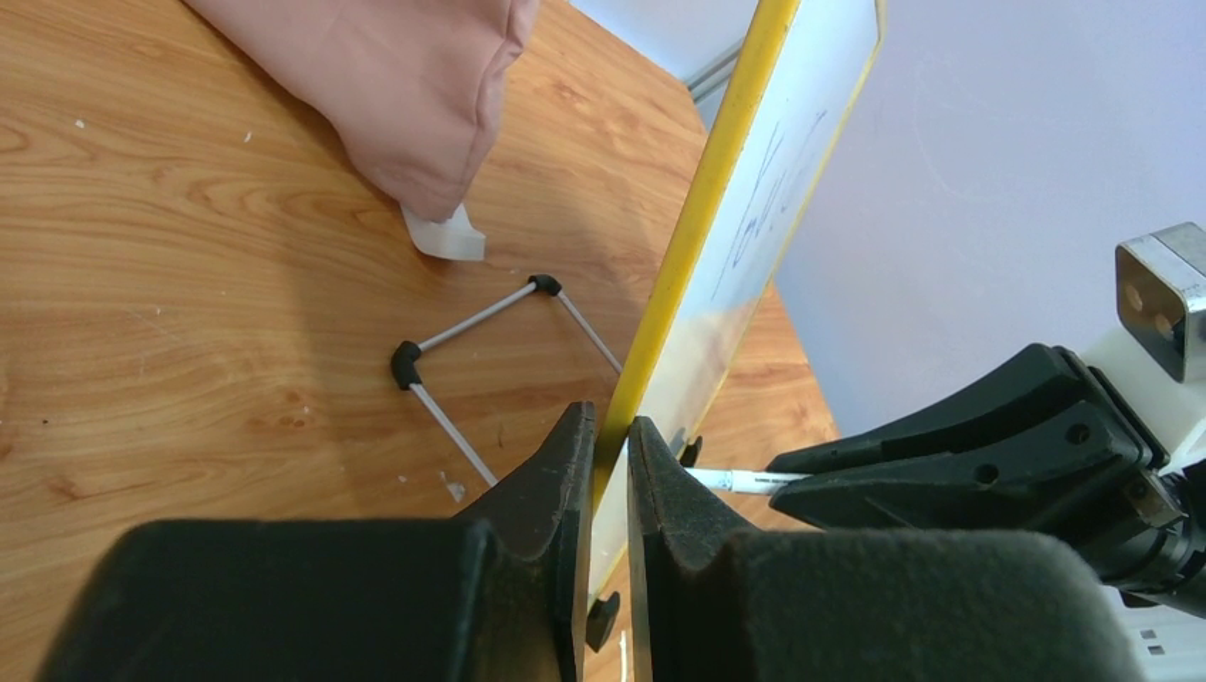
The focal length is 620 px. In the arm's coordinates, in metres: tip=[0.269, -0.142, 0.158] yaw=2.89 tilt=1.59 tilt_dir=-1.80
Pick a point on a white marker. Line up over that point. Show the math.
White marker: pixel (760, 486)
Where the gripper would land: (611, 423)
Error right in the picture ≈ 0.119 m
Error up in the picture ≈ 0.043 m, ignoring height (the point only appears below the landing spot because of the viewpoint)
Picture right, in the arm's axes = (cos(yaw), sin(yaw)) = (cos(2.89), sin(2.89)) = (-0.969, 0.249)
Picture up, in the arm's axes = (-sin(yaw), cos(yaw)) = (-0.249, -0.969)
Move = error right × picture right + error up × picture up = 0.119 × (-0.969, 0.249) + 0.043 × (-0.249, -0.969) = (-0.126, -0.012) m
New position = tip + move = (0.269, -0.142) + (-0.126, -0.012) = (0.143, -0.154) m
Length of the move = √((-0.126)² + (-0.012)²) = 0.127 m
Lined up already (within 0.02 m)? 0.127 ≥ 0.02, so no
